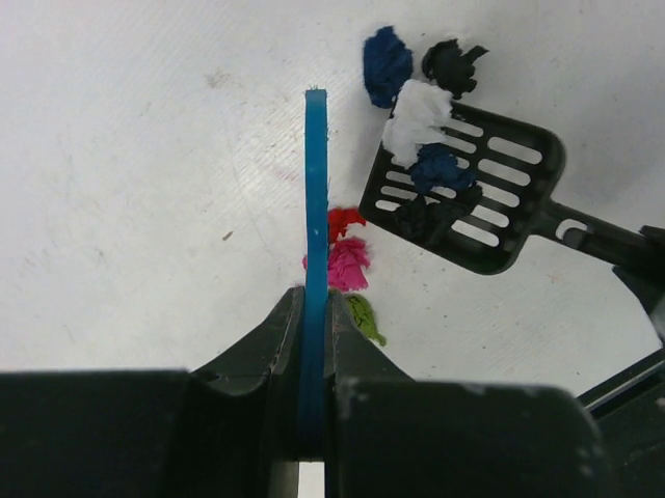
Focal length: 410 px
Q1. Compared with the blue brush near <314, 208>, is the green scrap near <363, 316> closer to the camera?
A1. No.

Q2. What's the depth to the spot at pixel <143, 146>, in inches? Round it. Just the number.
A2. 13

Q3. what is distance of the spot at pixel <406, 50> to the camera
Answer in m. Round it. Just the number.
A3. 0.29

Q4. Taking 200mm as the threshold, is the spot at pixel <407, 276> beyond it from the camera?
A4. Yes.

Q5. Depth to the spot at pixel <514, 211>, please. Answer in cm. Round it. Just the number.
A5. 27

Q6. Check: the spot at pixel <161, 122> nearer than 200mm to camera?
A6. No.

